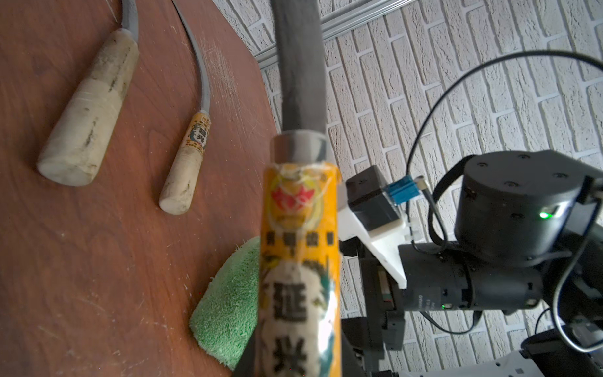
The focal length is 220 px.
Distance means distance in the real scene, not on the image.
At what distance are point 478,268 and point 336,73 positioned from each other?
1.957 ft

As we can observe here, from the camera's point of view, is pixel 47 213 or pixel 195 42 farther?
pixel 195 42

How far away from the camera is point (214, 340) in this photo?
6.83 inches

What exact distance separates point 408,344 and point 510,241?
2.029ft

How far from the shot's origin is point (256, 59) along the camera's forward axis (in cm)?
65.8

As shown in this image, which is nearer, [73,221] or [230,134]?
[73,221]

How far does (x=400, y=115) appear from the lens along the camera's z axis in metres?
0.628

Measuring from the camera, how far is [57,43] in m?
0.144

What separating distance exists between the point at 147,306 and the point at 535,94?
85.5 centimetres

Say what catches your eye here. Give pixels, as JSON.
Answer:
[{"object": "yellow-labelled sickle", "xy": [300, 266]}]

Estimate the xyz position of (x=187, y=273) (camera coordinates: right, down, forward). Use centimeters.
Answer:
(-10.1, 7.0, 19.3)

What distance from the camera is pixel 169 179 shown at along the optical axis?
186 mm

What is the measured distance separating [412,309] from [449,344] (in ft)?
1.985

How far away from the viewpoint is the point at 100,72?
145 millimetres

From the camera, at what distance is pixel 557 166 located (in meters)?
0.176

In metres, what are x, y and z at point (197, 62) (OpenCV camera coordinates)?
(-0.142, -0.161, 0.307)

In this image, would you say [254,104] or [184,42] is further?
[254,104]

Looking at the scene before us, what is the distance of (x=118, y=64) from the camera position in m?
0.158
